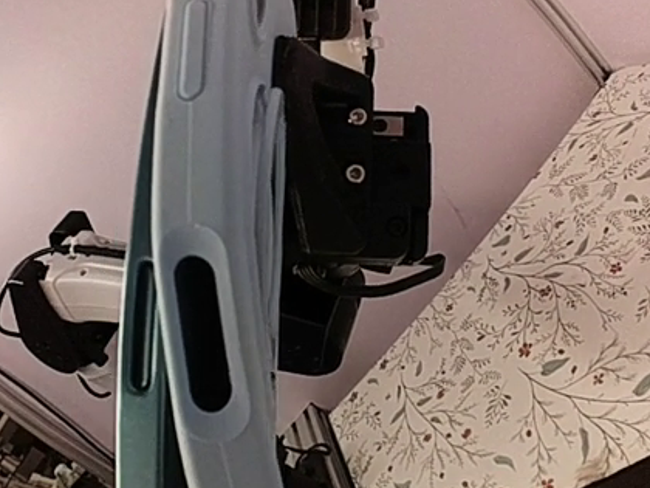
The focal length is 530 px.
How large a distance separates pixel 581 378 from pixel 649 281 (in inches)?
4.42

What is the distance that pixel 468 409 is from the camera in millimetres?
519

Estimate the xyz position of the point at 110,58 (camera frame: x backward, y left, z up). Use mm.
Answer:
(-652, 291, 256)

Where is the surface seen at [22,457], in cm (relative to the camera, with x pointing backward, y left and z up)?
(-83.9, 58.2, -40.4)

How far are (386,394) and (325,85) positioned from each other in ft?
1.850

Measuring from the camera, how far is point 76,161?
669 mm

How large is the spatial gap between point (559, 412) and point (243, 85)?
444 mm

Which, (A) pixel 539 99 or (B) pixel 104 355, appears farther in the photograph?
(A) pixel 539 99

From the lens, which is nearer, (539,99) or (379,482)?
(379,482)

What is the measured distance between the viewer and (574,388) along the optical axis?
0.422 metres

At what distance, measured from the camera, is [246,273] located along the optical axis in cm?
6.1

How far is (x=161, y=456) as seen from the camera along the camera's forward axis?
0.205ft

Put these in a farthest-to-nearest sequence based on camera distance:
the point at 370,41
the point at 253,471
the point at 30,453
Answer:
the point at 30,453, the point at 370,41, the point at 253,471

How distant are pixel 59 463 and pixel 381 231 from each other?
1.293m

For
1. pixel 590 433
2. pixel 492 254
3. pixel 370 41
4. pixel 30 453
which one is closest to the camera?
pixel 370 41

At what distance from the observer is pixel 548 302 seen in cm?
52.8

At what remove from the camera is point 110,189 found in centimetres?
68.5

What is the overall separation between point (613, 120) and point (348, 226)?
630 millimetres

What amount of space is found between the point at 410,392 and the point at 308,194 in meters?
0.515

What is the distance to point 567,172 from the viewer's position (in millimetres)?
658

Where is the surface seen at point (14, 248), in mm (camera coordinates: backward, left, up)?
(-671, 447, -2)

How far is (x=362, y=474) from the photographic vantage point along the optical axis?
0.578m

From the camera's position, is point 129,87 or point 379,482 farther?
point 129,87
